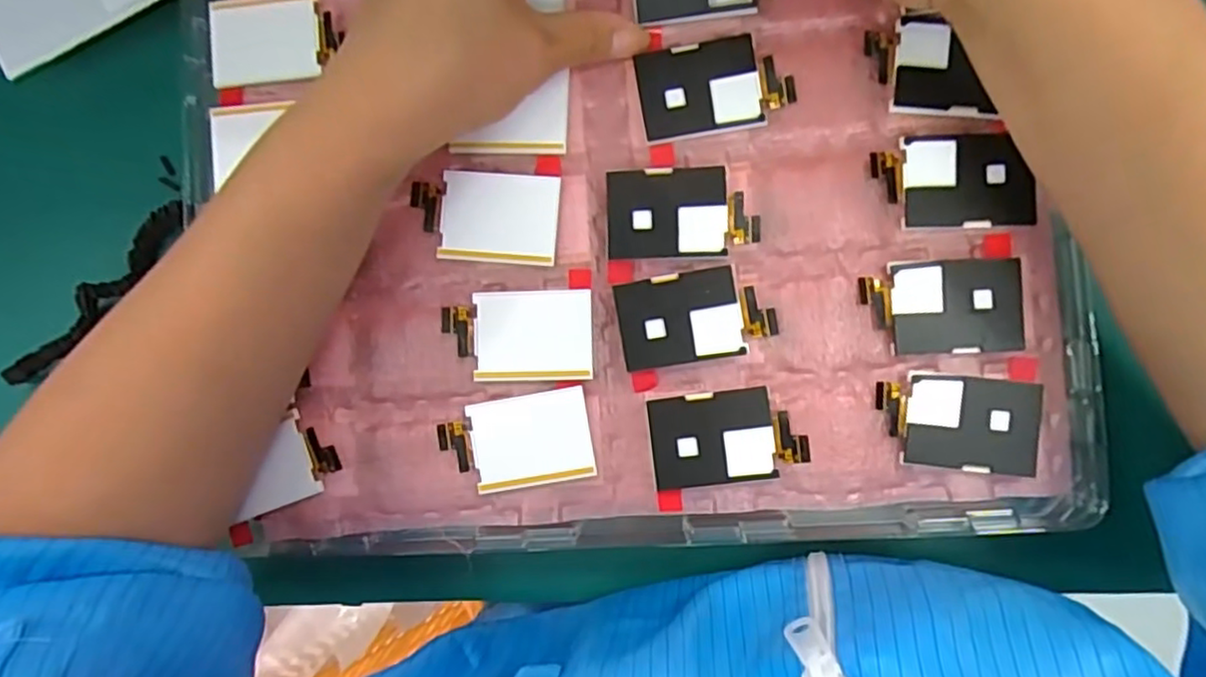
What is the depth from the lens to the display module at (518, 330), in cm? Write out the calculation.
Opposite edges: (447, 331), (592, 328)
Actual size across the view ≈ 5.7 cm
Size in pixels = √((592 − 447)² + (331 − 328)²) = 145 px
Focal length ≈ 670 px
Depth = focal length × actual size ÷ size in pixels = 670 × 5.7 ÷ 145 = 26.3 cm
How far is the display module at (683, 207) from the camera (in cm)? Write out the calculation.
Opposite edges: (607, 223), (760, 218)
Actual size across the view ≈ 5.9 cm
Size in pixels = √((760 − 607)² + (223 − 218)²) = 153 px
Depth = focal length × actual size ÷ size in pixels = 670 × 5.9 ÷ 153 = 25.8 cm
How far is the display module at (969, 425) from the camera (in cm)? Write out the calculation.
Opposite edges: (875, 405), (1042, 421)
Actual size across the view ≈ 6.2 cm
Size in pixels = √((1042 − 875)² + (421 − 405)²) = 168 px
Depth = focal length × actual size ÷ size in pixels = 670 × 6.2 ÷ 168 = 24.7 cm
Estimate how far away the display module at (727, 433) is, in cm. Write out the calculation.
Opposite edges: (652, 457), (808, 439)
Actual size across the view ≈ 5.9 cm
Size in pixels = √((808 − 652)² + (457 − 439)²) = 157 px
Depth = focal length × actual size ÷ size in pixels = 670 × 5.9 ÷ 157 = 25.2 cm
